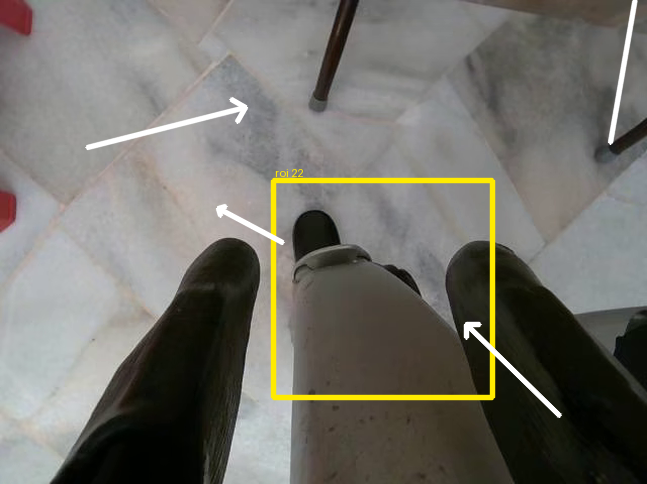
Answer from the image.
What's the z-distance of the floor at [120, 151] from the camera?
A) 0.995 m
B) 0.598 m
B) 0.598 m

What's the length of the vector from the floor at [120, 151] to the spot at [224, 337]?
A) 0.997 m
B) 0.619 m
B) 0.619 m

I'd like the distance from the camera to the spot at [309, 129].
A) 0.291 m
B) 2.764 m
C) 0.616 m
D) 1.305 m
C) 0.616 m

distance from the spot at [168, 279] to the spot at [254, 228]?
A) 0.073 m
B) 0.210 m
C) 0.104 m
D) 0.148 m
D) 0.148 m

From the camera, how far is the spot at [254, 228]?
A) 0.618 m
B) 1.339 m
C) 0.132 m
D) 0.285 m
A) 0.618 m

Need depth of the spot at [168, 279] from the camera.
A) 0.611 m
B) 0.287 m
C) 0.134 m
A) 0.611 m

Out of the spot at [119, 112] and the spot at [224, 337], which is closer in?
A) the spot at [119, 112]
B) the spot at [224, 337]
B) the spot at [224, 337]

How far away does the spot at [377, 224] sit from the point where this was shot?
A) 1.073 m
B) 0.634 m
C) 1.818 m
B) 0.634 m

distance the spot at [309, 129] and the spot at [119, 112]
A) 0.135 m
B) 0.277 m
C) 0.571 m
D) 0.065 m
B) 0.277 m

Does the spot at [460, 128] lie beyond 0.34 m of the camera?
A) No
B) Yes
B) Yes

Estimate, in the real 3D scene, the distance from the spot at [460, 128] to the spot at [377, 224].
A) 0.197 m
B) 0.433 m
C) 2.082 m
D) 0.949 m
A) 0.197 m

